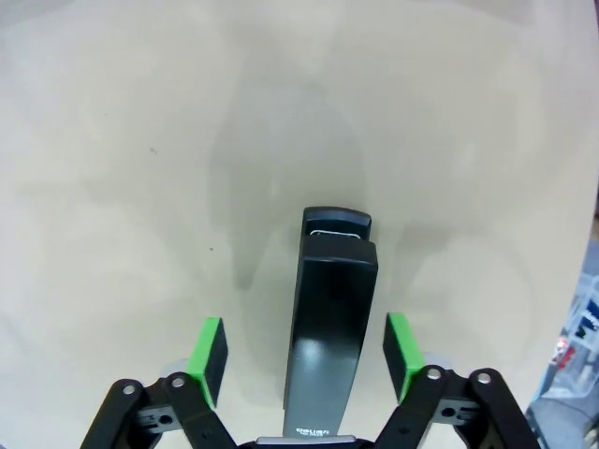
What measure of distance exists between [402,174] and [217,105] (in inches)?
3.77

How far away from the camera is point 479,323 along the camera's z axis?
0.168 meters

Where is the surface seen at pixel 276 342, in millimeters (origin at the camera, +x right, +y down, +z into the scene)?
(-13, 61, 177)

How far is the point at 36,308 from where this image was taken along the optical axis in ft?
0.619

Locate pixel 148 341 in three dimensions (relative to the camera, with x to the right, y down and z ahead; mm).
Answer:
(-92, 67, 184)

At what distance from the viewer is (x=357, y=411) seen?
0.602 ft

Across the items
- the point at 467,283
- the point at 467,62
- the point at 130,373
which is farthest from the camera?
the point at 130,373

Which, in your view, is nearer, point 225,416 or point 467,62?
point 467,62

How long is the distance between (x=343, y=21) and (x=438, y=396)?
0.163 metres

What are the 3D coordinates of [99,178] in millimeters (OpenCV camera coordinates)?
(-113, -30, 167)

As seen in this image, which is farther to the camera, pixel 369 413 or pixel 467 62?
pixel 369 413

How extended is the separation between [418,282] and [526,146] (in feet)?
0.308

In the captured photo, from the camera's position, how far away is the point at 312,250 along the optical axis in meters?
0.114

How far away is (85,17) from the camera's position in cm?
14.8

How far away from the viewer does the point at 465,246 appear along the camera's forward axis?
16.0 centimetres

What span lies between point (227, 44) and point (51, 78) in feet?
0.397

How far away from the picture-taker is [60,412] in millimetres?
209

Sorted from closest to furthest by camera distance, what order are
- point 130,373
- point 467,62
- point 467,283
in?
point 467,62, point 467,283, point 130,373

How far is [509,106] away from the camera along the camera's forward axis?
0.145 metres

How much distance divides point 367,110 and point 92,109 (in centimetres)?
15.1

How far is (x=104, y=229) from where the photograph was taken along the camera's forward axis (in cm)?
17.2

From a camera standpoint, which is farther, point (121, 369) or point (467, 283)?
point (121, 369)

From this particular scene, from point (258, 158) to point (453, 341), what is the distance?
144 mm
